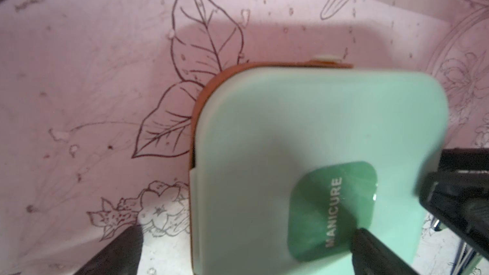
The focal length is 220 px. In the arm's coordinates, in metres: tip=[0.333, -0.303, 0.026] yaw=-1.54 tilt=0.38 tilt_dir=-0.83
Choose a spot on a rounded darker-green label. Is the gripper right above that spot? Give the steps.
Rounded darker-green label: pixel (334, 194)
Where the gripper would land: (247, 240)
Gap right in the picture: about 0.031 m
Gap up in the picture: about 0.025 m
Picture right, in the arm's axes = (cos(yaw), sin(yaw)) = (cos(-1.54), sin(-1.54)) = (0.031, -1.000)
Picture up, in the arm's axes = (-sin(yaw), cos(yaw)) = (1.000, 0.031)
Move = gap right * picture right + gap up * picture up = 0.031 * (0.031, -1.000) + 0.025 * (1.000, 0.031) = (0.026, -0.030) m
Target = tip + move = (0.333, -0.303) + (0.026, -0.030) = (0.359, -0.333) m
Distance to move = sqrt(0.026^2 + (-0.030)^2) = 0.040 m
Lined up (within 0.02 m)? 0.040 >= 0.02, so no
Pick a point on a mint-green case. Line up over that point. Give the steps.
Mint-green case: pixel (286, 121)
Where the gripper would land: (247, 240)
Gap right in the picture: about 0.009 m
Gap up in the picture: about 0.054 m
Picture right, in the arm's axes = (cos(yaw), sin(yaw)) = (cos(-1.54), sin(-1.54)) = (0.031, -1.000)
Picture up, in the arm's axes = (-sin(yaw), cos(yaw)) = (1.000, 0.031)
Move = gap right * picture right + gap up * picture up = 0.009 * (0.031, -1.000) + 0.054 * (1.000, 0.031) = (0.054, -0.007) m
Target = tip + move = (0.333, -0.303) + (0.054, -0.007) = (0.387, -0.310) m
Distance to move = sqrt(0.054^2 + (-0.007)^2) = 0.054 m
Lined up already (within 0.02 m)? 0.054 >= 0.02, so no
